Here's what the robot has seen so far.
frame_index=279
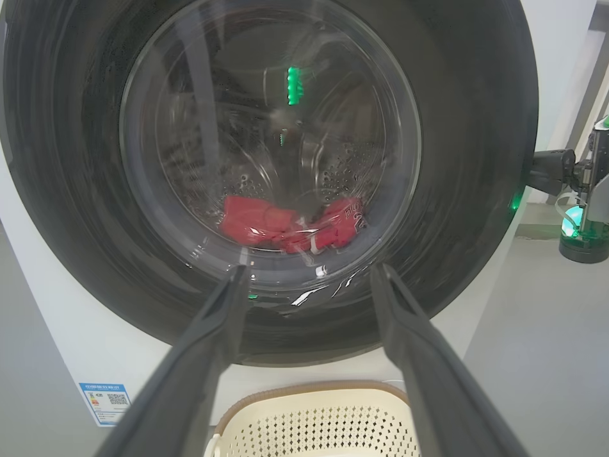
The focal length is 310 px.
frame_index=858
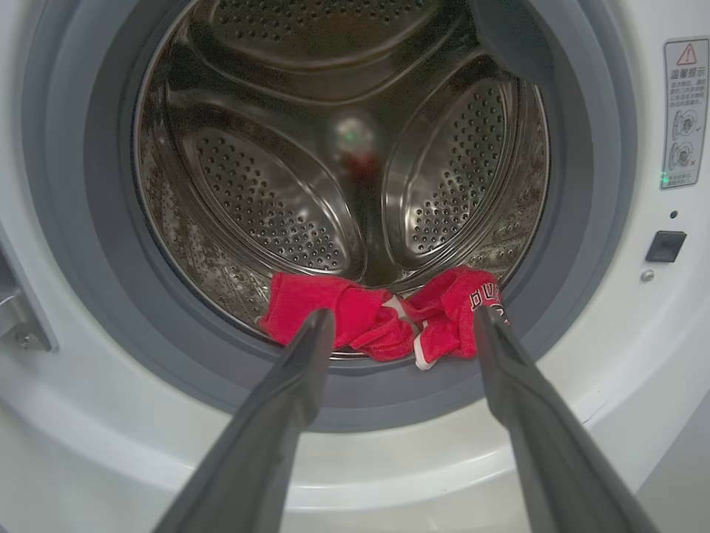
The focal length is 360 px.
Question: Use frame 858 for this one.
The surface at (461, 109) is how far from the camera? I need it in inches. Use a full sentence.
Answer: The z-distance from the camera to the surface at (461, 109) is 19.5 inches.

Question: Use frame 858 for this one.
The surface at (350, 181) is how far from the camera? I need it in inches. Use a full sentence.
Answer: The picture puts the surface at (350, 181) at a depth of 21.8 inches.

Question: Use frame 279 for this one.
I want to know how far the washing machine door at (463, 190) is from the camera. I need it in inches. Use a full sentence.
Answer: The scene depth at the washing machine door at (463, 190) is 12.1 inches.

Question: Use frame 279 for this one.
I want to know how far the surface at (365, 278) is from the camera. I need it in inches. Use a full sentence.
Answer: Along the camera's viewing axis, the surface at (365, 278) is 14.6 inches out.

